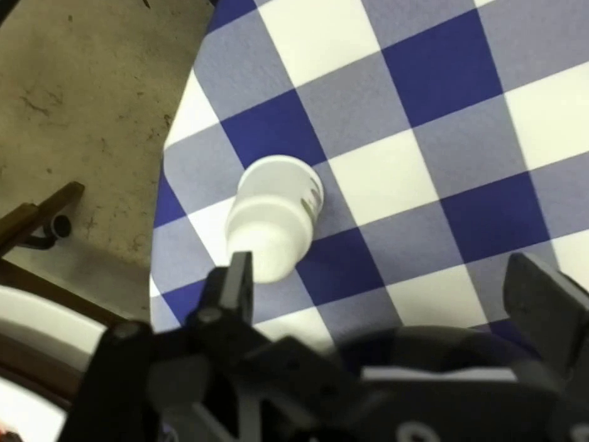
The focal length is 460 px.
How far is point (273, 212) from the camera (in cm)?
20.4
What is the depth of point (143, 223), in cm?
122.9
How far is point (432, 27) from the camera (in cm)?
21.2
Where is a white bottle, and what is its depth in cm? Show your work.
Location: (274, 213)
Endpoints: (232, 206), (313, 232)
Apparent size = √((313 - 232)² + (232 - 206)²) = 85 px
Real size ≈ 3.9 cm
Depth = focal length × real size / apparent size = 460 × 3.9 / 85 = 21.1 cm
